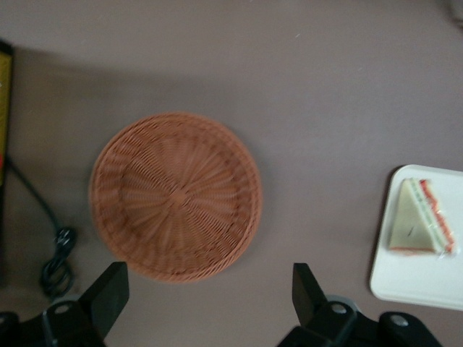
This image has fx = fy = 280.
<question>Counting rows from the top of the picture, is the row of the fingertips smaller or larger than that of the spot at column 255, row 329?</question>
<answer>Smaller</answer>
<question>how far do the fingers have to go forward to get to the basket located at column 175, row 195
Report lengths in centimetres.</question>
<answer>35.3 cm</answer>
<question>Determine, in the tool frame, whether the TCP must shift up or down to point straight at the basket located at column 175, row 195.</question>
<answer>Down</answer>
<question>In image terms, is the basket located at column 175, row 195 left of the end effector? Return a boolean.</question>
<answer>True</answer>
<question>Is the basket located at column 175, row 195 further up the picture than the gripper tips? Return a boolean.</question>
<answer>True</answer>
